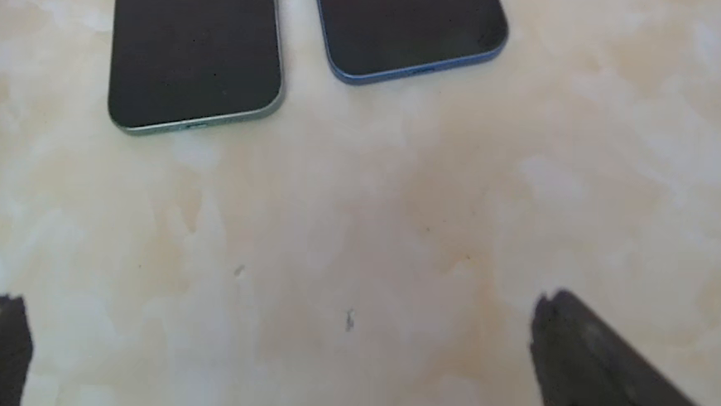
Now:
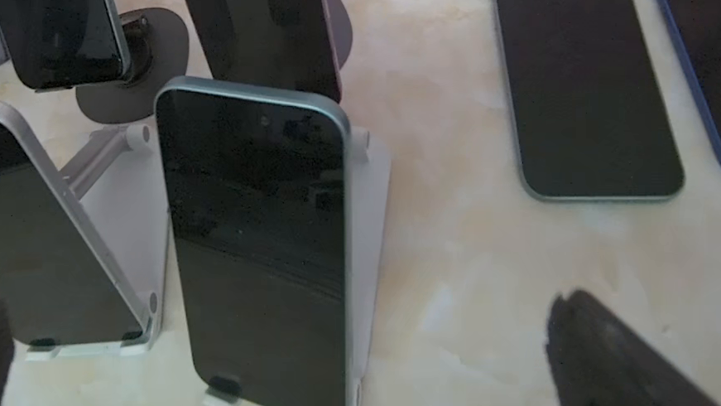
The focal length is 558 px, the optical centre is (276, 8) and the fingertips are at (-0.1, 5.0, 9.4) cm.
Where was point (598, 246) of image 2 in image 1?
[184, 181]
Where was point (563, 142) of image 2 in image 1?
[160, 60]
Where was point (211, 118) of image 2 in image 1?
out of view
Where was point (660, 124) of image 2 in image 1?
[268, 28]
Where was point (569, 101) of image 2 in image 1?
[176, 12]
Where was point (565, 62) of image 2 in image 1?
out of view
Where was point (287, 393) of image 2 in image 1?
out of view
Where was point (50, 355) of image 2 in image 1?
out of view
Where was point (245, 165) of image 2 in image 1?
out of view
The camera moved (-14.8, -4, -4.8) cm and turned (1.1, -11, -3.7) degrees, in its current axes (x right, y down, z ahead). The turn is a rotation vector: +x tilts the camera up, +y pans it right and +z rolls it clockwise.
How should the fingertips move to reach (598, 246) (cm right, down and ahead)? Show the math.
Match in image 1: (184, 181)
Lens distortion: small
With the camera's turn undone = (184, 181) rotated by (-1.1, 11, 3.7) degrees = (280, 187)
Shift in x = 280 - 598 = -318 px
Pixels from centre = 280 - 276 = 4 px
Depth = (focal length · move right - pixels from centre · move ahead) / shift = (558 · (-14.8) - 4 · (-4.8)) / (-318) = (-8258.4 - (-19.2)) / (-318) = -8239.2 / (-318) = 25.9 cm
Right of the camera ≈ 15.0 cm
Down from the camera ≈ 10.3 cm
From the fingertips = (right, down, depth) - fingertips = (15.0, 10.3, 25.9) - (-0.1, 5.0, 9.4) = (15.1, 5.3, 16.5) cm
Is that point where the fingertips would close? no
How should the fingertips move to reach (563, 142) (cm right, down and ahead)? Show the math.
Match in image 1: (160, 60)
Lens distortion: small
With the camera's turn undone = (160, 60) rotated by (-1.1, 11, 3.7) degrees = (265, 66)
Shift in x = 265 - 563 = -298 px
Pixels from centre = 265 - 276 = -11 px
Depth = (focal length · move right - pixels from centre · move ahead) / shift = (558 · (-14.8) - (-11) · (-4.8)) / (-298) = (-8258.4 - 52.8) / (-298) = -8311.2 / (-298) = 27.9 cm
Right of the camera ≈ 14.4 cm
Down from the camera ≈ 6.3 cm
From the fingertips = (right, down, depth) - fingertips = (14.4, 6.3, 27.9) - (-0.1, 5.0, 9.4) = (14.5, 1.3, 18.5) cm
Is that point where the fingertips would close? no
